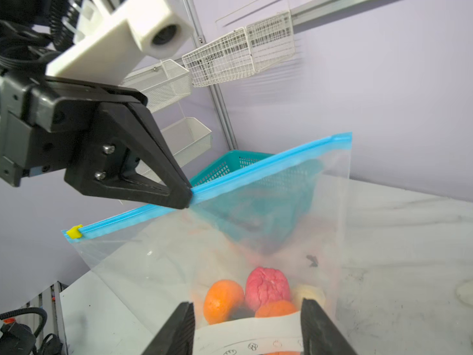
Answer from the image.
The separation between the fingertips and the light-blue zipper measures 9.3 centimetres.
